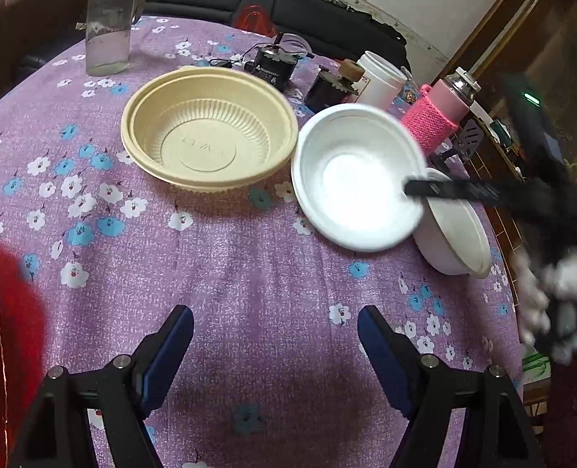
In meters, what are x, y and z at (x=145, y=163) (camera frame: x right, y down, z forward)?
(-0.093, -0.047, 0.145)

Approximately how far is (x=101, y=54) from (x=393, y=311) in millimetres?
455

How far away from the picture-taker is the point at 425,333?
0.730ft

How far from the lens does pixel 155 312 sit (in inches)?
5.52

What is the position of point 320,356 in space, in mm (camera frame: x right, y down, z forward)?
(25, 89, 171)

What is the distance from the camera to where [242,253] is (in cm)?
18.7

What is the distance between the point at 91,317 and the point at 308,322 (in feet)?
0.50

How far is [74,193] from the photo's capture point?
14.8cm

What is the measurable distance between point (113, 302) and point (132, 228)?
0.06 meters

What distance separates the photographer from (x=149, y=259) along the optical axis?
156 mm

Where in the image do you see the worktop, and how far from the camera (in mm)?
[234, 258], 182 mm

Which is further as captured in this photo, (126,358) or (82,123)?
(82,123)

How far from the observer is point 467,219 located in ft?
0.98

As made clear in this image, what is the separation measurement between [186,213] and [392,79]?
347 mm

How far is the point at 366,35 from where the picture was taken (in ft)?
3.45

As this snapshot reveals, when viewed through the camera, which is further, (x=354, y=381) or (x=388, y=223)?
(x=388, y=223)

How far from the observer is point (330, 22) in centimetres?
99.8

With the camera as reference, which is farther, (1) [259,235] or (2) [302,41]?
(2) [302,41]
